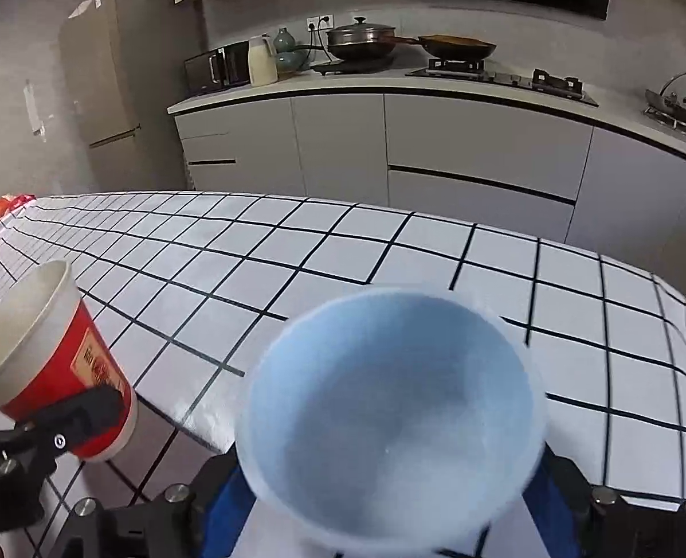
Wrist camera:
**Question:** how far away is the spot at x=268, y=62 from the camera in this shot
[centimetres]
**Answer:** 139.5 cm

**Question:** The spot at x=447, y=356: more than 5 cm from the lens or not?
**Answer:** Yes

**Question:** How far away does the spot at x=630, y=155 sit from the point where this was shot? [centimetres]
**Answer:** 86.3 cm

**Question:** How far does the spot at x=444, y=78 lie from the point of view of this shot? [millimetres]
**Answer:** 1130 mm

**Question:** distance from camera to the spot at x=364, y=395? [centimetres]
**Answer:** 12.1 cm

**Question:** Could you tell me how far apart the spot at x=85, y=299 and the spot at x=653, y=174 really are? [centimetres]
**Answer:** 147.8 cm

